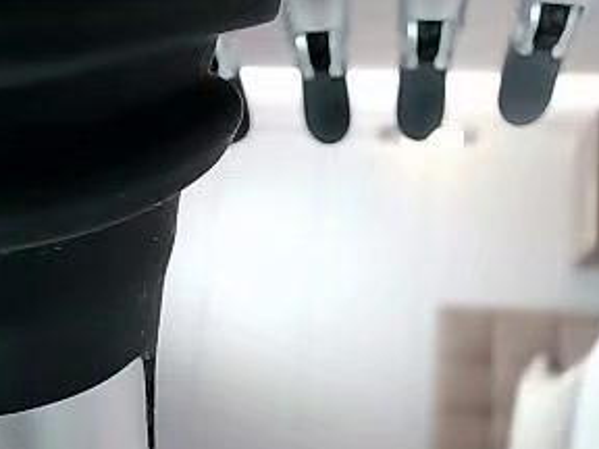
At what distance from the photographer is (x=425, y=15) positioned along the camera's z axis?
0.156 metres

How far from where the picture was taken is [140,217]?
0.062 m

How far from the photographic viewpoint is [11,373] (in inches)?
2.38

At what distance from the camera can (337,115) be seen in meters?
0.178

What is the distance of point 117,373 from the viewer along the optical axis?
6.8 centimetres

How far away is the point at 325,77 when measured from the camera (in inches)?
6.52

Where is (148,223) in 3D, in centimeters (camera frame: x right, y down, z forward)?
(-1.5, 0.0, 6.4)

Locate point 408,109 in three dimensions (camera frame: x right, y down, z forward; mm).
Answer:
(30, -31, 179)

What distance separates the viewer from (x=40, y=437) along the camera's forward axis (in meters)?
0.064

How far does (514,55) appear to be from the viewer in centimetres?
17.2

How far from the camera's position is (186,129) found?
0.209 ft

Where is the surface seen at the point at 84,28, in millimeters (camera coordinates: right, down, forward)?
(-16, -15, 52)
